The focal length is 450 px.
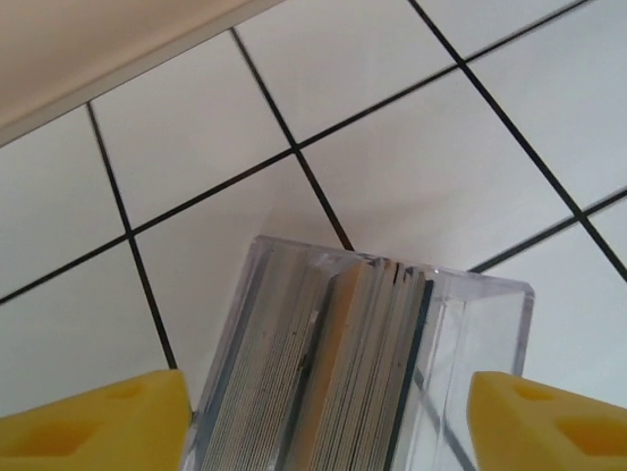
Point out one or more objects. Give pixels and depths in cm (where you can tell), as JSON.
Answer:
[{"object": "clear card holder", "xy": [477, 317]}, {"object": "tan wall rail", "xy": [98, 33], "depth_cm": 26.8}]

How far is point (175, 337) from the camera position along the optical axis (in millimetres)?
217

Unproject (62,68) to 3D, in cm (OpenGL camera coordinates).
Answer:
(-15.4, 10.2, -27.4)

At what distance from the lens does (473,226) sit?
20.8 centimetres

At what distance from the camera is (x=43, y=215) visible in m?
0.255

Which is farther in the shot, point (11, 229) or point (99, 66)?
point (99, 66)

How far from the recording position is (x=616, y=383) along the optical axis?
0.177m

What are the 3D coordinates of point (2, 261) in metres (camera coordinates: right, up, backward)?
(-0.172, -0.014, -0.250)

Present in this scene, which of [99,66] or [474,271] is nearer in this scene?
[474,271]

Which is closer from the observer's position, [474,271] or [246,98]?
[474,271]

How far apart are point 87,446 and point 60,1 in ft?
0.869

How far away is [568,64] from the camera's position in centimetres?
22.5

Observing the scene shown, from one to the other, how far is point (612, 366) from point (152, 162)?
24.3 centimetres

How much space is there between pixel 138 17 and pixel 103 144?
81 millimetres

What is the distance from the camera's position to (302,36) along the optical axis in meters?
0.261

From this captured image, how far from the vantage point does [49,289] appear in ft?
0.784

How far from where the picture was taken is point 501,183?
21.2cm
